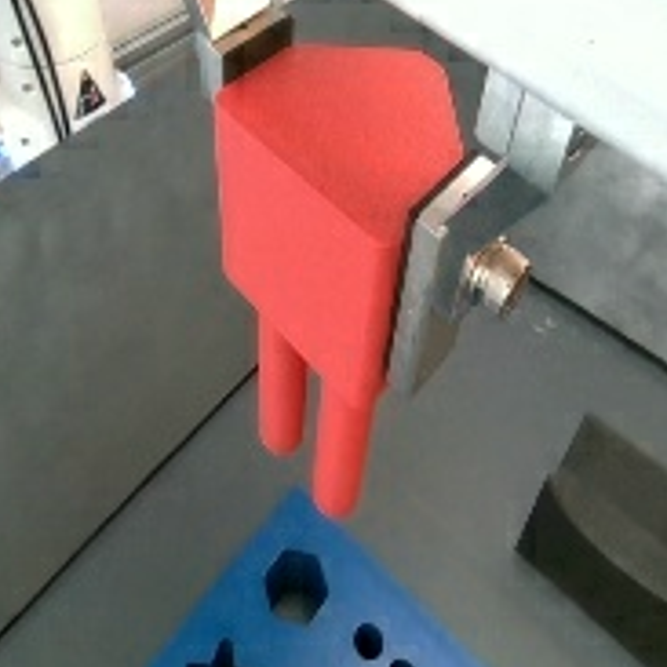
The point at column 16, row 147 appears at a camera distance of 567 millimeters.
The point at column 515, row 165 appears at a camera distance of 102 millimeters.
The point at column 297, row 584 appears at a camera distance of 413 millimeters.
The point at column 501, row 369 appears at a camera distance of 558 millimeters.
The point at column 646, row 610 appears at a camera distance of 388 millimeters.
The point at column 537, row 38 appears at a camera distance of 74 millimeters.
